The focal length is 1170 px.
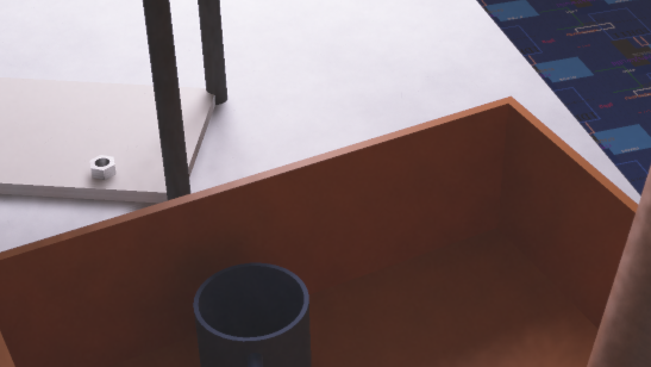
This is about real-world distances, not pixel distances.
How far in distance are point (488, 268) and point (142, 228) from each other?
0.273m

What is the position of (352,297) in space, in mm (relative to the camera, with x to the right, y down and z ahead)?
(20, 83, 859)

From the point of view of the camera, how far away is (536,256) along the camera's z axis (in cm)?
87.8

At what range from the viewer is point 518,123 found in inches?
33.29

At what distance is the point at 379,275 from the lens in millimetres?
877

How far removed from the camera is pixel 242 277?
774 mm

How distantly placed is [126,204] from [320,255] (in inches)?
7.80

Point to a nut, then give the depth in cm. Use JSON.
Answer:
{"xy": [102, 167], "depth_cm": 96.6}

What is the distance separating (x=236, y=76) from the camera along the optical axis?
111.5 cm

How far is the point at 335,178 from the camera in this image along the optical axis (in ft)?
2.661

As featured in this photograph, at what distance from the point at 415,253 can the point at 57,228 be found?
28.4 cm

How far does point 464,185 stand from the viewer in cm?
87.6

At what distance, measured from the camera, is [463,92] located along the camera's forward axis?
108.8 centimetres

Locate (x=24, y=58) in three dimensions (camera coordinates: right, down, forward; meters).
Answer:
(-0.289, -0.120, 1.146)

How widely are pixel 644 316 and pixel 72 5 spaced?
3.130 feet

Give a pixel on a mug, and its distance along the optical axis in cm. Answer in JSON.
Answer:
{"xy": [254, 360], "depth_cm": 71.3}
